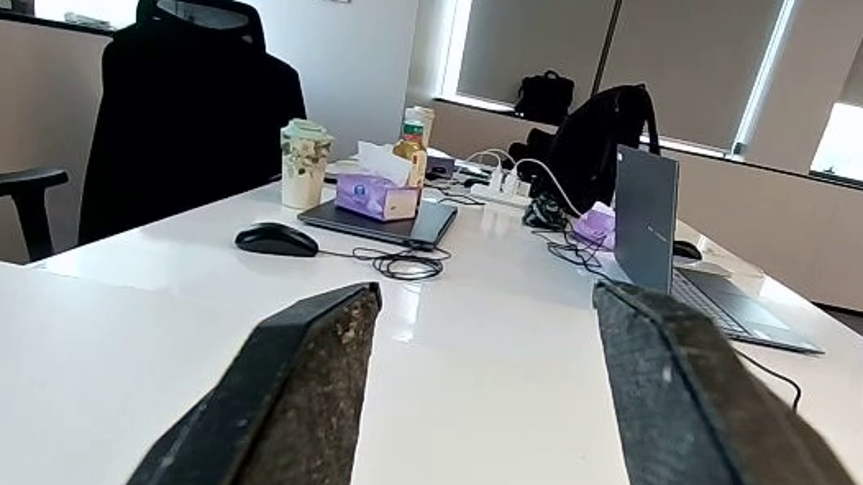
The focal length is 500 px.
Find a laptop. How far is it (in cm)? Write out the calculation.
Pixel: (419, 231)
Endpoints: (307, 223), (450, 225)
Span in the image = sqrt((450 - 307)^2 + (225 - 223)^2) = 143 px
Actual span ≈ 26.5 cm
Depth = focal length * actual span / span in the image = 500 * 26.5 / 143 = 92.7 cm
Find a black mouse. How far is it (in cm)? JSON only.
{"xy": [266, 238], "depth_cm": 67.5}
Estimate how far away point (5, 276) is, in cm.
47.7
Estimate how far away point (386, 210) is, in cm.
87.4
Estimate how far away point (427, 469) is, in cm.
35.3
